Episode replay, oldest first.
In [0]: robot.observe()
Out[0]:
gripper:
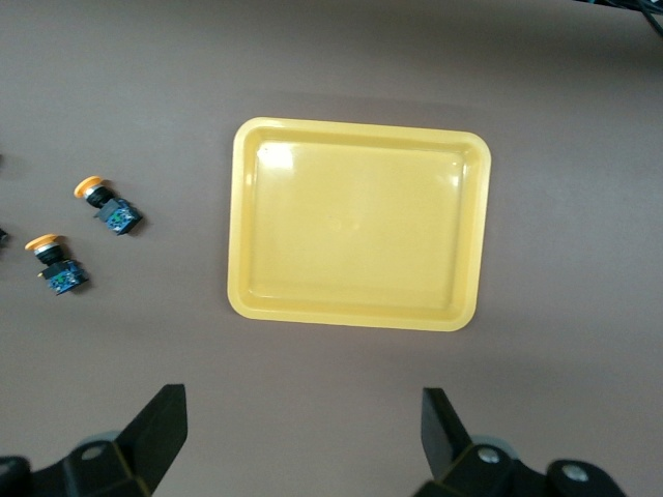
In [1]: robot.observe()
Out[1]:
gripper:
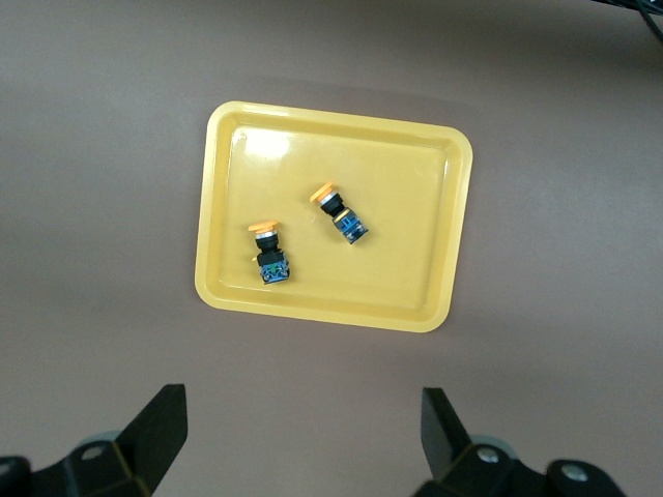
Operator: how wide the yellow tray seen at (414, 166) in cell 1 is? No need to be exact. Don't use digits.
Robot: thirty-four centimetres
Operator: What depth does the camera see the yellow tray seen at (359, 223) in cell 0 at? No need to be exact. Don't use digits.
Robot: fifty-five centimetres
